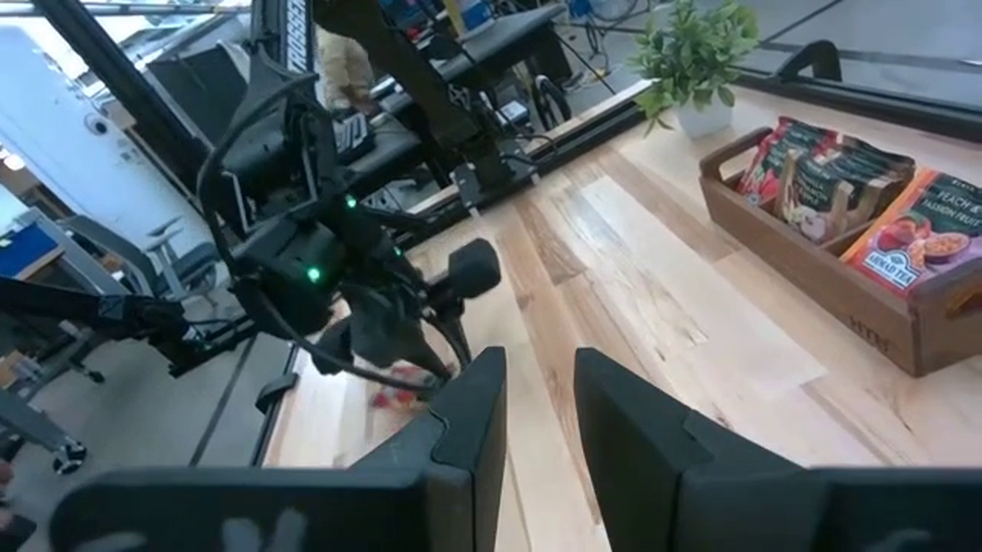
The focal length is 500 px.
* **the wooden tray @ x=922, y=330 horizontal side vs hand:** right
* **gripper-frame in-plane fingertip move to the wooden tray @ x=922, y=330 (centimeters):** right by 22.4; down by 6.5
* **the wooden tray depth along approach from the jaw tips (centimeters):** 14.7
